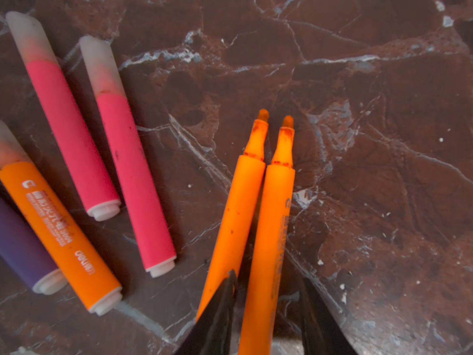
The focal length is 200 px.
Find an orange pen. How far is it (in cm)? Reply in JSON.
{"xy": [270, 238], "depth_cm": 9.5}
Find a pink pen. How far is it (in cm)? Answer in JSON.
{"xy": [90, 176], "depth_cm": 11.0}
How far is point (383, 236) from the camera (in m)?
0.10
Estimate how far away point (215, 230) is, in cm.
11.2
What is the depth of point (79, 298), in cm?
11.8
